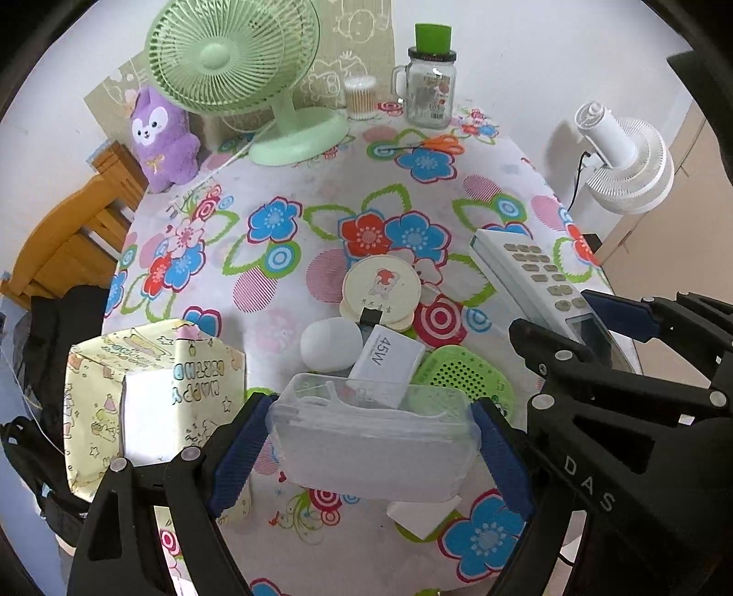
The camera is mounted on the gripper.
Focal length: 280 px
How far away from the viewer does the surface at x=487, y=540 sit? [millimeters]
174 mm
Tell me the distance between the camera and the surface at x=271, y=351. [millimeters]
258 mm
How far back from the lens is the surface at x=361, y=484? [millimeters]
111 mm
